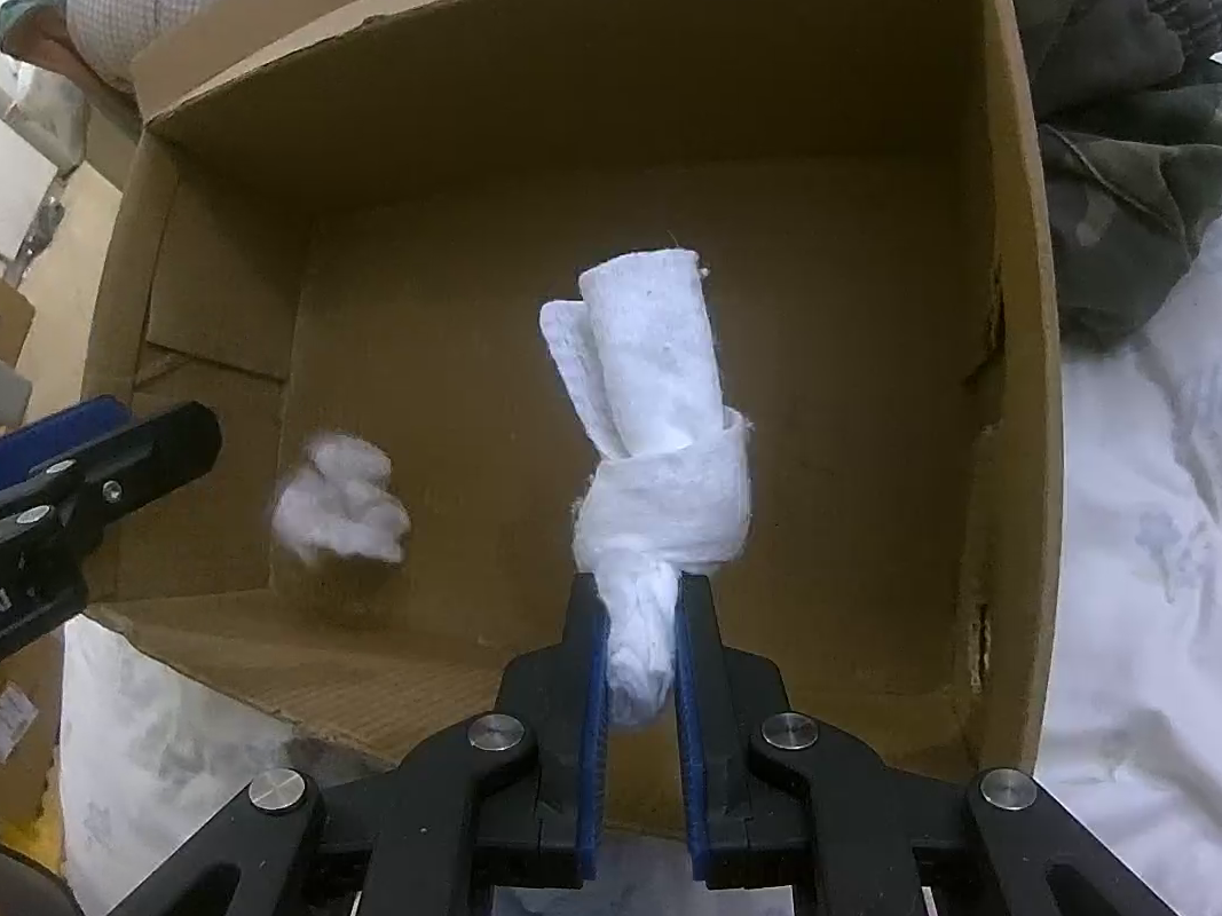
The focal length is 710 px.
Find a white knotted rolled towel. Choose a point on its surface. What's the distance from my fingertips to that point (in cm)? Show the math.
Where the fingertips would meet: pixel (648, 613), depth ≈ 12.9 cm
White knotted rolled towel: pixel (660, 417), depth ≈ 12.5 cm
Ahead = object depth - fingertip depth = 12.5 - 12.9 = -0.4 cm
Right of the fingertips ≈ 0.2 cm
Down from the fingertips ≈ -3.7 cm
Total distance = sqrt(ahead^2 + right^2 + down^2) = sqrt((-0.4)^2 + 0.2^2 + (-3.7)^2) = 3.7 cm
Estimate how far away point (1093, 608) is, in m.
0.180
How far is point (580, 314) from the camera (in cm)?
13.5
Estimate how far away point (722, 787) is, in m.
0.072
